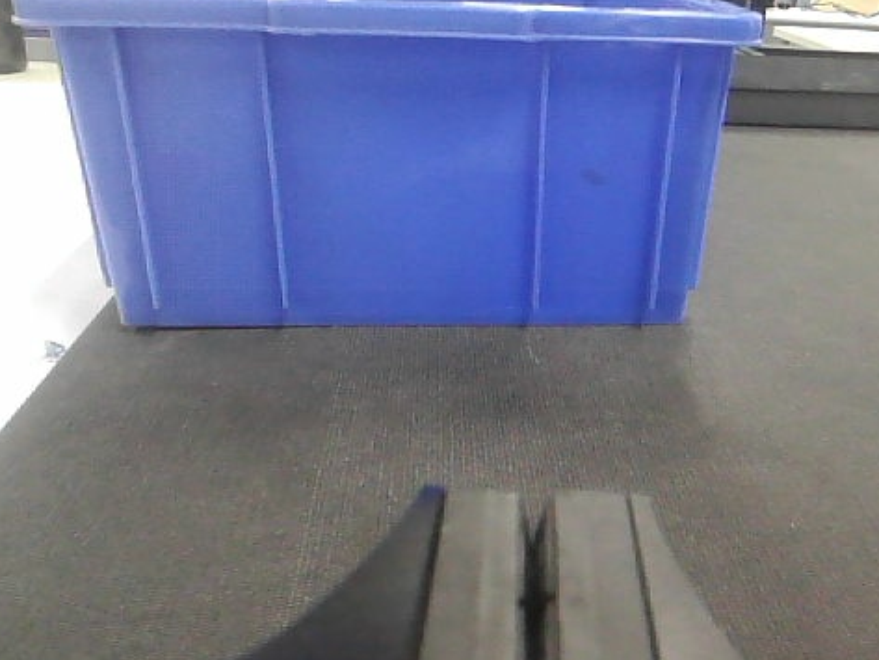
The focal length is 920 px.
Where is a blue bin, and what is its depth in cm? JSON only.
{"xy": [389, 157], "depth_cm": 45.9}
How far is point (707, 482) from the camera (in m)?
0.379
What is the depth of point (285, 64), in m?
0.426
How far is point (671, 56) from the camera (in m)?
0.453
